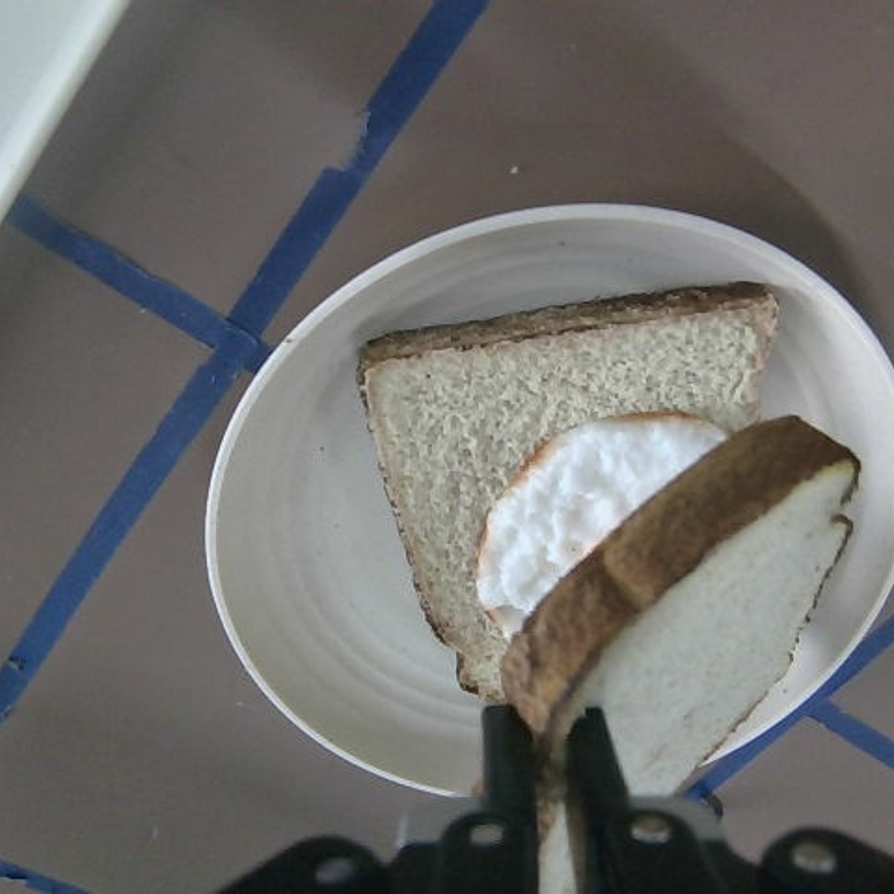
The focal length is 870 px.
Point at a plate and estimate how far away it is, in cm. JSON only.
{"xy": [311, 585], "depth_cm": 26.1}
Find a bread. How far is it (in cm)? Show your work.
Position in the image: (671, 628)
Edges: (543, 759), (850, 453)
Span in the image = √((850 − 543)² + (759 − 453)²) = 433 px
Physical span ≈ 7.7 cm
Distance = focal length × physical span ÷ span in the image = 870 × 7.7 ÷ 433 = 15.5 cm
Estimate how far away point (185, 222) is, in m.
0.217
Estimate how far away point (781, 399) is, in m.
0.244
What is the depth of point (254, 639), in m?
0.251
